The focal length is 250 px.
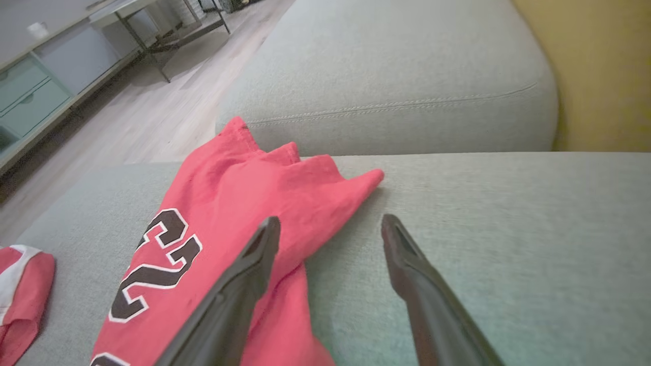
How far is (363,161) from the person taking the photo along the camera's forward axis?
253 millimetres

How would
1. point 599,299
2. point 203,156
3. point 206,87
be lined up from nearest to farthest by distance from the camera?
point 599,299 < point 203,156 < point 206,87

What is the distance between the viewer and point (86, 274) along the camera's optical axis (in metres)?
0.238

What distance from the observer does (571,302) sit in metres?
0.125

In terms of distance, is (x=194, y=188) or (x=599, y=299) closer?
(x=599, y=299)

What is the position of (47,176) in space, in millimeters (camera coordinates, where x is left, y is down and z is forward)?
(1616, -160, 1381)

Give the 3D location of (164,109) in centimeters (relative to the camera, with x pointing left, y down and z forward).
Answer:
(94.2, -55.4, 144.4)

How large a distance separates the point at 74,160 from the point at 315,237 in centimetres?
191.2

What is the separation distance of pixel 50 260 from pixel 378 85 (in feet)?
1.463

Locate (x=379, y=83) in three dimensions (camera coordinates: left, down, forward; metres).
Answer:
(-0.077, -0.172, 0.355)

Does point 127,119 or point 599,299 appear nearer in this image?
point 599,299

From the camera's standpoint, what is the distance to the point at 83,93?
5.438 ft

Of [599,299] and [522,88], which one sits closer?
[599,299]

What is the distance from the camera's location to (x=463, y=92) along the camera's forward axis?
0.318 meters

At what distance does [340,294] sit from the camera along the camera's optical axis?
0.524ft

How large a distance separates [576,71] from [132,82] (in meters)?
2.652

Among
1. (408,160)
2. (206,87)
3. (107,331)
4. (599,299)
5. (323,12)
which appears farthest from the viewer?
(206,87)

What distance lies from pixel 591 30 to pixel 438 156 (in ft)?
0.872

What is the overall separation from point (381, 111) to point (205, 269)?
29.8 cm

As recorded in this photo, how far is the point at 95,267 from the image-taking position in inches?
9.44

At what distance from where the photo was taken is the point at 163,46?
2.044 metres

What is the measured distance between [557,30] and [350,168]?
0.384 m

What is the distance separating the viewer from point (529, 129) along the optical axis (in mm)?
323
